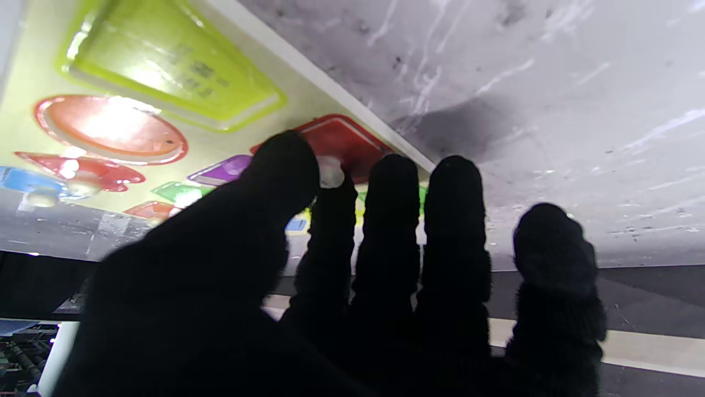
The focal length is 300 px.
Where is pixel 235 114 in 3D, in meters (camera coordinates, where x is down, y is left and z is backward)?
(-0.026, 0.040, -0.100)

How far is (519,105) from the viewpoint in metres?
0.091

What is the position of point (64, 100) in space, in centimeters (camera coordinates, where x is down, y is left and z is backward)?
(-3.1, 9.6, -9.7)

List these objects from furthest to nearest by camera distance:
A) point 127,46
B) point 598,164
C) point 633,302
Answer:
point 633,302 → point 598,164 → point 127,46

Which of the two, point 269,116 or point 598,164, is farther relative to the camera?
point 598,164

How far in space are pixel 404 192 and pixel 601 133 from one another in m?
0.070

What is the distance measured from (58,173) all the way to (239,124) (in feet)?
0.404

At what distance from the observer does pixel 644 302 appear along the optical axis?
0.347 metres

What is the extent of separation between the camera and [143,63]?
0.080 m

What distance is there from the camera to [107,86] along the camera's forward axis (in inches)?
3.54

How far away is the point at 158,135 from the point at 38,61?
38 mm

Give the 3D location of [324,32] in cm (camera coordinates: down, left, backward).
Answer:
(-3.8, 0.7, -7.1)

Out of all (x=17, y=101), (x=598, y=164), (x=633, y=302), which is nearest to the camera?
(x=17, y=101)

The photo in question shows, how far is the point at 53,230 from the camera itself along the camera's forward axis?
321mm

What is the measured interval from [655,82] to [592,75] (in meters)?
0.019

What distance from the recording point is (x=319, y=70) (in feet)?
0.265

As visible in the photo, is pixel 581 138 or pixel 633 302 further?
pixel 633 302

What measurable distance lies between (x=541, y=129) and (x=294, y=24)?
86 millimetres

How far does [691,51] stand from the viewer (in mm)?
69

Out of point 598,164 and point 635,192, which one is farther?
point 635,192

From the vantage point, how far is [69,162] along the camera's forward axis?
0.142 meters

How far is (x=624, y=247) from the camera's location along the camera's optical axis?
0.872 feet

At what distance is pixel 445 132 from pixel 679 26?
2.36 inches
